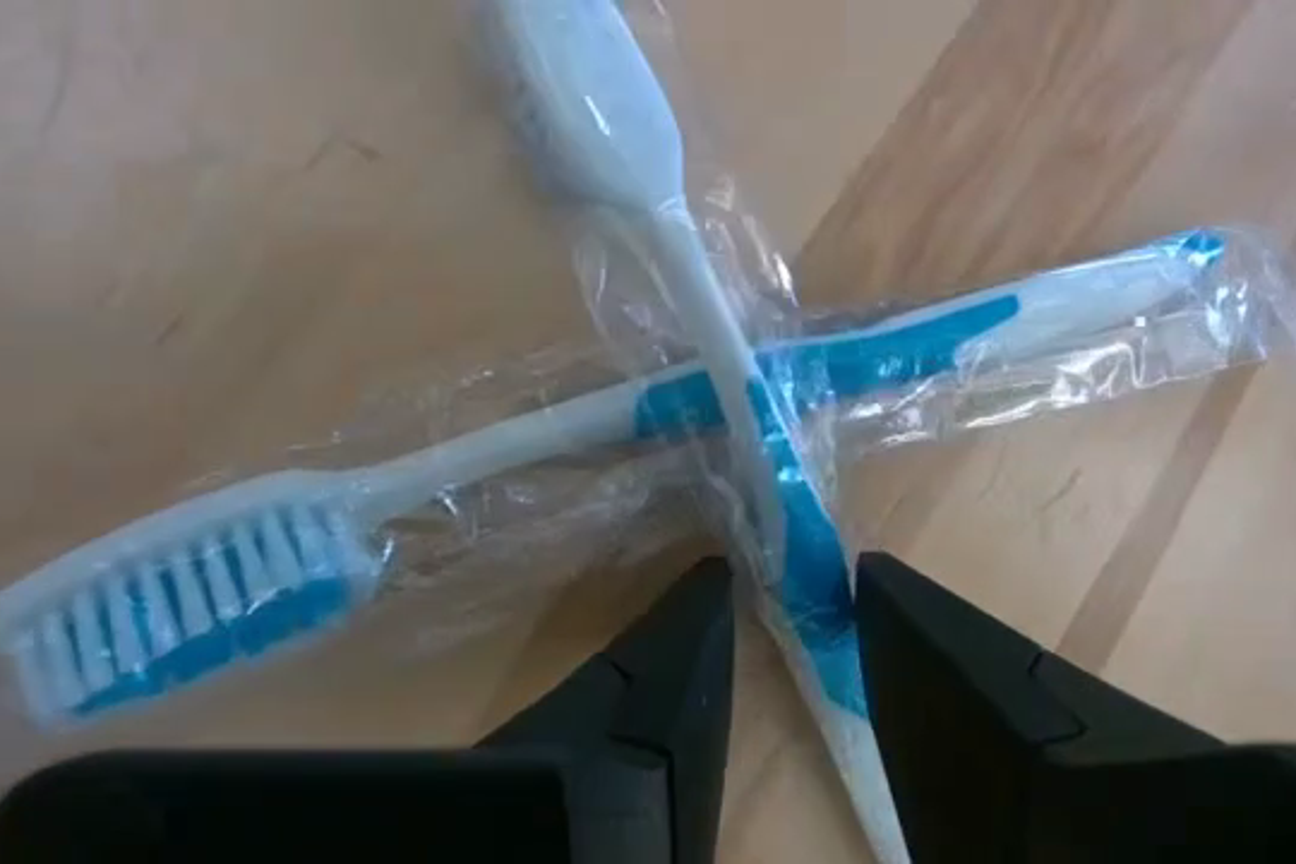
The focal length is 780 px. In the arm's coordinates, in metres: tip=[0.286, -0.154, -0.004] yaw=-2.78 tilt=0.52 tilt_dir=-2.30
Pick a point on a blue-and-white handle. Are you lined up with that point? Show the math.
Blue-and-white handle: at (798, 541)
Going straight down, the gripper lands at: (801, 575)
Offset right in the image ≈ -0.003 m
Offset up in the image ≈ 0.006 m
Image right, in the arm's axes = (cos(yaw), sin(yaw)) = (cos(-2.78), sin(-2.78)) = (-0.935, -0.354)
Image up, in the arm's axes = (-sin(yaw), cos(yaw)) = (0.354, -0.935)
Move = offset right * image right + offset up * image up = -0.003 * (-0.935, -0.354) + 0.006 * (0.354, -0.935) = (0.005, -0.005) m
Target = tip + move = (0.286, -0.154) + (0.005, -0.005) = (0.291, -0.159) m
Length of the move = sqrt(0.005^2 + (-0.005)^2) = 0.007 m
Lined up (within 0.02 m)? 0.007 < 0.02, so yes
